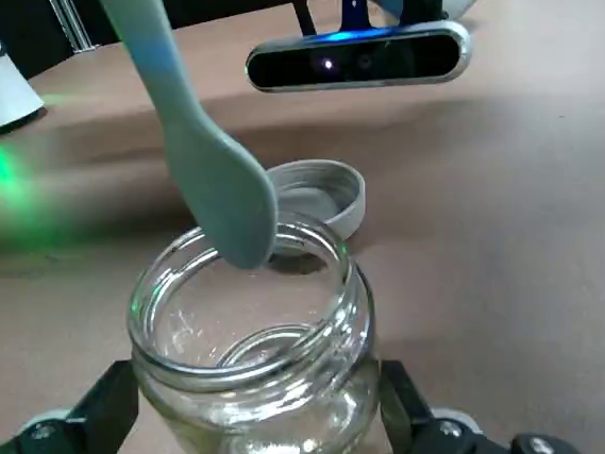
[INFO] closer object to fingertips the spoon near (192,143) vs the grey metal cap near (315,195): The spoon
